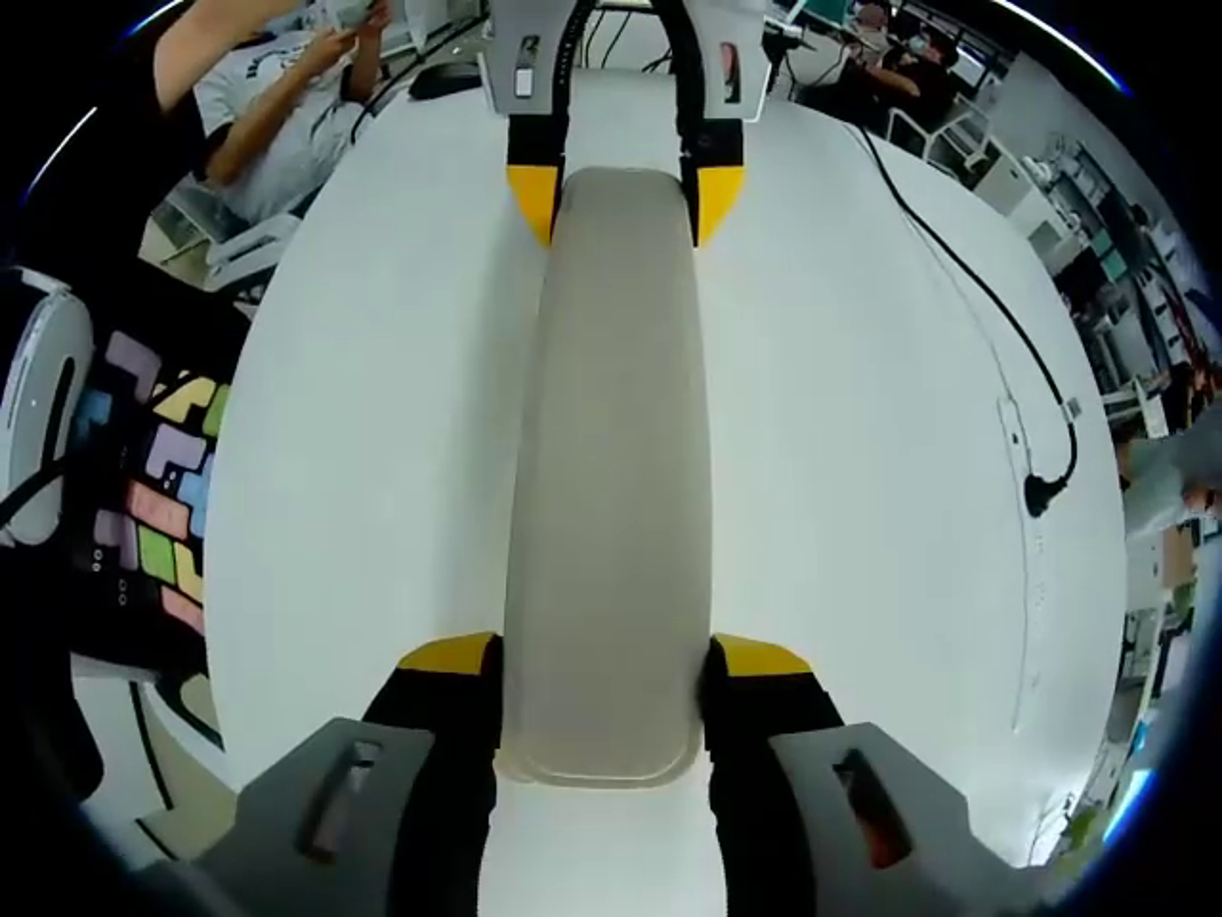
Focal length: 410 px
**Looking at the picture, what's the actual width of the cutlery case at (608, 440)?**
52 mm.

